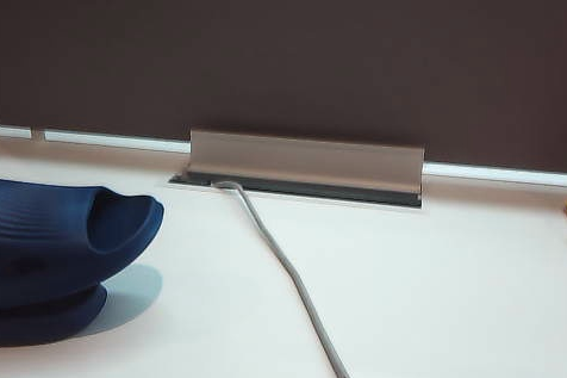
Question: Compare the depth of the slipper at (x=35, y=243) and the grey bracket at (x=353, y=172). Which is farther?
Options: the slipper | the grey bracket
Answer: the grey bracket

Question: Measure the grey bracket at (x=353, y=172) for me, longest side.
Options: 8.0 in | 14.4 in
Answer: 14.4 in

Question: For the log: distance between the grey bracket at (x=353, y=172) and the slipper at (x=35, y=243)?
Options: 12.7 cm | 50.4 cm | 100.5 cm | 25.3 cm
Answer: 50.4 cm

